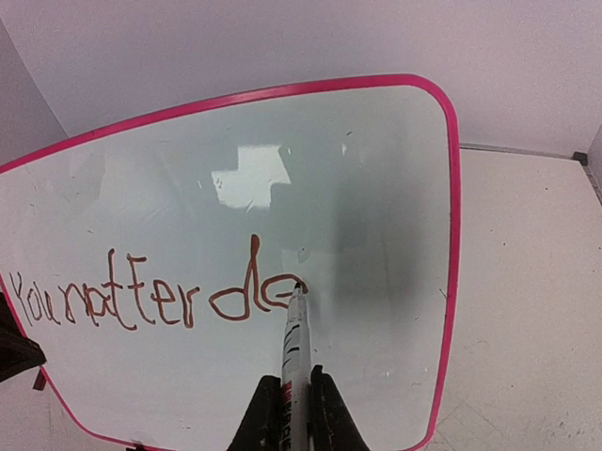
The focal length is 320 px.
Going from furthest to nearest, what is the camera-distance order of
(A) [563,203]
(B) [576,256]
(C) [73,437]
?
(A) [563,203] → (B) [576,256] → (C) [73,437]

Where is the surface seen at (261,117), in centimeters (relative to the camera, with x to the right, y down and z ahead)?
(-1.6, -5.3, 15.0)

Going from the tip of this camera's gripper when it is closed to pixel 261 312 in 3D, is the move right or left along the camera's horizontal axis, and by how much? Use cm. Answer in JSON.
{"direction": "left", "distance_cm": 2.1}

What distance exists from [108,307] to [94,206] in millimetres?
71

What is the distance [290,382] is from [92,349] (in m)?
0.202

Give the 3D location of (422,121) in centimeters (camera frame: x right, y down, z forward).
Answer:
(6.3, -5.1, 14.5)

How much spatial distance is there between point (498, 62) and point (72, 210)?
0.530m

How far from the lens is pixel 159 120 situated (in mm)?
153

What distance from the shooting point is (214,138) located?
0.155 m

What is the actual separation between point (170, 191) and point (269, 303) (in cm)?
8.3

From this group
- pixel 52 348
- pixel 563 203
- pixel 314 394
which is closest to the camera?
pixel 314 394

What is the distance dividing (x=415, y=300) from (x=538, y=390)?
22.3cm

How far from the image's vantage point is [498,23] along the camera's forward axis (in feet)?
1.046

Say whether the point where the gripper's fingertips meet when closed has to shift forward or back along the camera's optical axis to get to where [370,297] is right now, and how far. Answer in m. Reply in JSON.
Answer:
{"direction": "forward", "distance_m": 0.080}

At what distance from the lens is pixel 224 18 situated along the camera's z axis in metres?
0.402

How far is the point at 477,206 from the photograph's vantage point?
38.4cm

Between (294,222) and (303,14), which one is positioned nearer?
(294,222)

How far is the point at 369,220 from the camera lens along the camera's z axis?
0.531ft

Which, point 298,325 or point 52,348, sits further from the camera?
point 52,348

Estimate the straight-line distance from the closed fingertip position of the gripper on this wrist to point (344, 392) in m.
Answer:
0.122

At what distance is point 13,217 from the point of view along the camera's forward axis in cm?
17.8

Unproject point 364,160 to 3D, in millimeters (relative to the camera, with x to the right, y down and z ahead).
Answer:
(34, -32, 153)

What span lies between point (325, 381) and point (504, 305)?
12.08 inches

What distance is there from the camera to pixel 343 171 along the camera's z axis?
15.5 centimetres

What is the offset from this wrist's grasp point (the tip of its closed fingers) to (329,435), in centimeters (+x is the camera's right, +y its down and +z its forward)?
(0.6, -0.3, -3.0)

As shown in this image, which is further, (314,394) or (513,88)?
(513,88)

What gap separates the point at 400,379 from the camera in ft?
0.625
